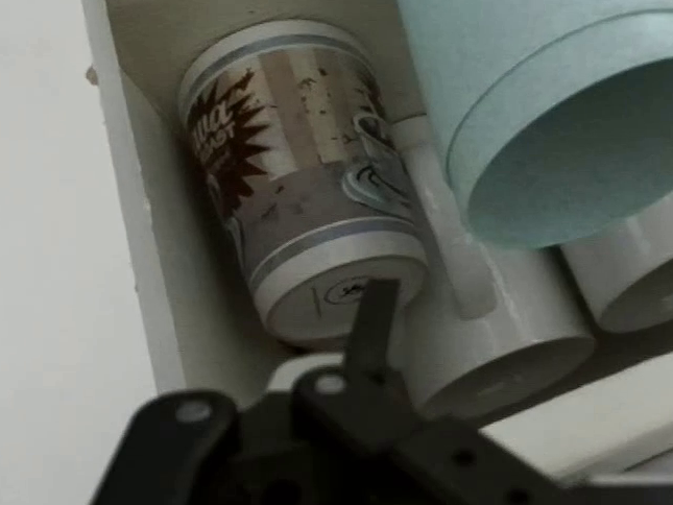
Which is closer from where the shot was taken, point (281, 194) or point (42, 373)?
point (42, 373)

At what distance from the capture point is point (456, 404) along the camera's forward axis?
0.356 m

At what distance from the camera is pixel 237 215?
1.022ft

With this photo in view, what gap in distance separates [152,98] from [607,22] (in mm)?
224

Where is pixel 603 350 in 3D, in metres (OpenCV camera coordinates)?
(0.140, 0.052, 0.390)

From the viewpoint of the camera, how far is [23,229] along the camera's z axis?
0.217m

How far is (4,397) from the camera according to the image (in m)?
0.199

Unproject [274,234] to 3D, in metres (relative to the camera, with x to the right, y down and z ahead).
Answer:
(-0.022, -0.007, 0.298)

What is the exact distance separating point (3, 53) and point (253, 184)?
9.6 centimetres

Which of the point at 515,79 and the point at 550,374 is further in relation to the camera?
the point at 550,374

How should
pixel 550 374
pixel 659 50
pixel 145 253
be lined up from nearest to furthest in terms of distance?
pixel 659 50 → pixel 145 253 → pixel 550 374

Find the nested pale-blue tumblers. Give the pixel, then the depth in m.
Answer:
[538,47], 0.182 m

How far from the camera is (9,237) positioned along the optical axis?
0.217 m

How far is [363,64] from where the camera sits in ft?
1.115

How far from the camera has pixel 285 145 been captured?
305 millimetres

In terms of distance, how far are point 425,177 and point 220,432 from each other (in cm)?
24.4

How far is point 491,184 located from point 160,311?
96 mm

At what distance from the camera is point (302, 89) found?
1.029 ft
